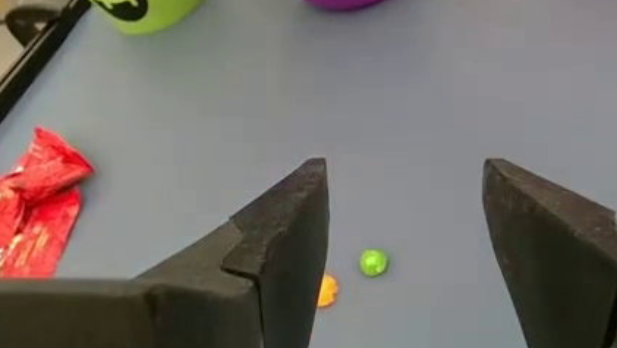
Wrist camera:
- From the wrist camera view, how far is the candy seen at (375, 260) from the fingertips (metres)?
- 0.158 meters.
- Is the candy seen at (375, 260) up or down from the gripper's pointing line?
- Down.
